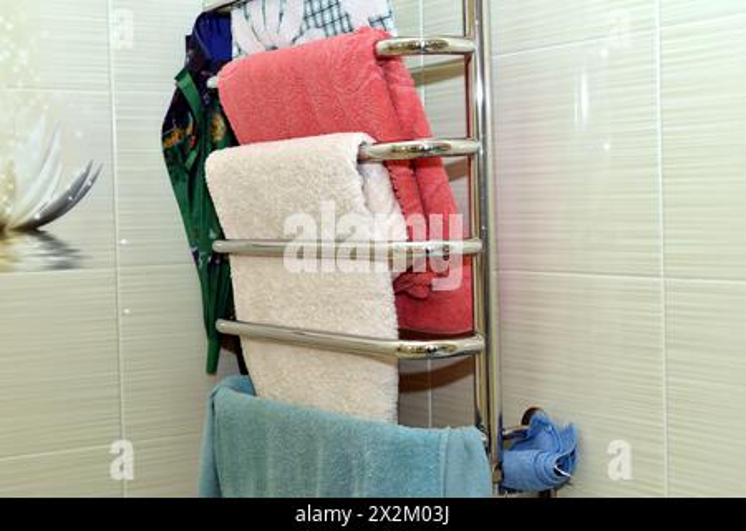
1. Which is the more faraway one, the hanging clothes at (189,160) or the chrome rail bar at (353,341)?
hanging clothes
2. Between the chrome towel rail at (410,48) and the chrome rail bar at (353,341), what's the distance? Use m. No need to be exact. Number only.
0.5
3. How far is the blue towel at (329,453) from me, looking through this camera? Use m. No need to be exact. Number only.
2.5
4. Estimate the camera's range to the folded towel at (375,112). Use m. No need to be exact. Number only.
2.4
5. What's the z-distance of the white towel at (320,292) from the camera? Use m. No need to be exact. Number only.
2.5
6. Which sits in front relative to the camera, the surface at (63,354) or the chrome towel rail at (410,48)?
chrome towel rail at (410,48)
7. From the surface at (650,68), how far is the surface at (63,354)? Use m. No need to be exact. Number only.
1.3
